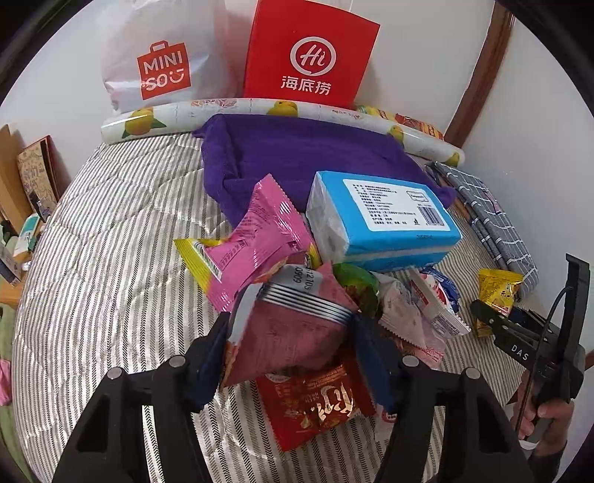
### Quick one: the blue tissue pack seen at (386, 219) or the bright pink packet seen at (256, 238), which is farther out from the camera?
the blue tissue pack

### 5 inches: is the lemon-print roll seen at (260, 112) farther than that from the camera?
yes

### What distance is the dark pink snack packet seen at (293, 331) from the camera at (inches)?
3.9 inches

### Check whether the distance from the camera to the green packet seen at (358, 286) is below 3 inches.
no

